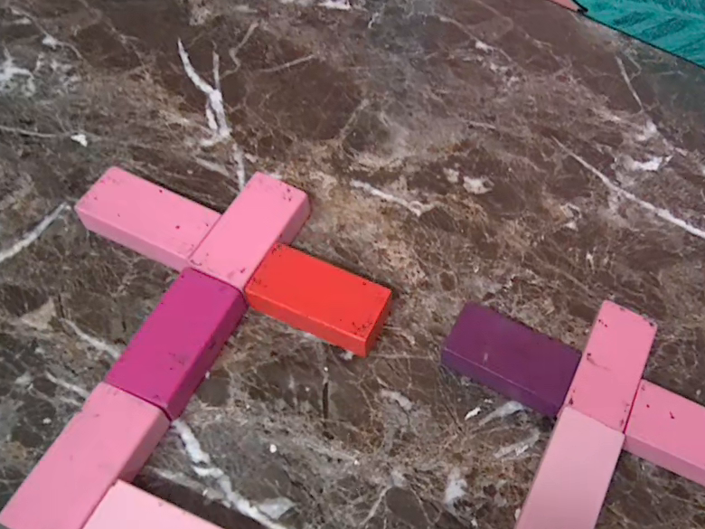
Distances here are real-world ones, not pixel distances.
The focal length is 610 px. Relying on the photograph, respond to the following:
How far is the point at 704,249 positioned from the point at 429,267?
0.157 m

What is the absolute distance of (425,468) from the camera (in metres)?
0.257

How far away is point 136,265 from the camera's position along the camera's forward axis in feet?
1.056

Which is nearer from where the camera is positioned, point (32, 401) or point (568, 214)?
point (32, 401)

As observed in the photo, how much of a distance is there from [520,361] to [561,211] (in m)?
0.104

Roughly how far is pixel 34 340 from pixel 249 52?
0.655 ft

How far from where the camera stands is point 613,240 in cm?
32.4

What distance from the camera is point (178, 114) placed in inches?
14.90

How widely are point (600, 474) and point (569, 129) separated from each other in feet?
0.690

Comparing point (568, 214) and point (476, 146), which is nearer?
point (568, 214)

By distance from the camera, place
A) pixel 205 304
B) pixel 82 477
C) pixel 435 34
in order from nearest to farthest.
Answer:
1. pixel 82 477
2. pixel 205 304
3. pixel 435 34

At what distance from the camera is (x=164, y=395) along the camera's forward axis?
26.6cm

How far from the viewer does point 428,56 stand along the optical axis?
0.408 metres

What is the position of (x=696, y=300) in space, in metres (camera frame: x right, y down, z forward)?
(0.184, 0.017, 0.300)

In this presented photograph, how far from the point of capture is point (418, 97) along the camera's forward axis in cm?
38.7

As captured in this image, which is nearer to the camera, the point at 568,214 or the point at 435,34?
the point at 568,214

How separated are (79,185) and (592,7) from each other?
364 mm

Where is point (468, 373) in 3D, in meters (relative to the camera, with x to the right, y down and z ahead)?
(0.055, 0.047, 0.276)

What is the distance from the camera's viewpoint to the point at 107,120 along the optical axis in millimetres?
376

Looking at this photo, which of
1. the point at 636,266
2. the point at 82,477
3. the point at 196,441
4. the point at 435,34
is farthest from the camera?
the point at 435,34

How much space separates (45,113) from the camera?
379 millimetres

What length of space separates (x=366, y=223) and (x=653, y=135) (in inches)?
7.48

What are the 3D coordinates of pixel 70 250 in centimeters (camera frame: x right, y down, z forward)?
(-13.0, -0.2, 32.7)
